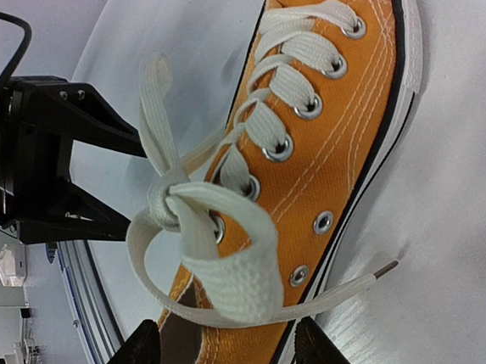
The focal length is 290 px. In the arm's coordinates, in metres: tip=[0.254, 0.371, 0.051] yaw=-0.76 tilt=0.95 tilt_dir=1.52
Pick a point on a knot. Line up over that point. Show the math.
Knot: pixel (163, 216)
Spot straight below the gripper: (234, 330)
Error right in the image ≈ -0.007 m
Error up in the image ≈ 0.039 m
Image right, in the arm's axes = (cos(yaw), sin(yaw)) = (cos(-0.76), sin(-0.76)) = (0.725, -0.689)
Image up, in the arm's axes = (-sin(yaw), cos(yaw)) = (0.689, 0.725)
Move = error right · image right + error up · image up = -0.007 · (0.725, -0.689) + 0.039 · (0.689, 0.725) = (0.022, 0.033) m
New position = tip + move = (0.254, 0.371) + (0.022, 0.033) = (0.276, 0.404) m
Length of the move = √(0.022² + 0.033²) = 0.040 m
Already lined up (within 0.02 m)? 0.040 ≥ 0.02, so no
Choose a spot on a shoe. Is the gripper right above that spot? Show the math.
Shoe: pixel (331, 81)
Spot straight below the gripper: (234, 330)
Error right in the image ≈ 0.040 m
Error up in the image ≈ 0.082 m
Image right, in the arm's axes = (cos(yaw), sin(yaw)) = (cos(-0.76), sin(-0.76)) = (0.725, -0.689)
Image up, in the arm's axes = (-sin(yaw), cos(yaw)) = (0.689, 0.725)
Move = error right · image right + error up · image up = 0.040 · (0.725, -0.689) + 0.082 · (0.689, 0.725) = (0.085, 0.032) m
New position = tip + move = (0.254, 0.371) + (0.085, 0.032) = (0.339, 0.403) m
Length of the move = √(0.085² + 0.032²) = 0.091 m
Lined up (within 0.02 m)? 0.091 ≥ 0.02, so no
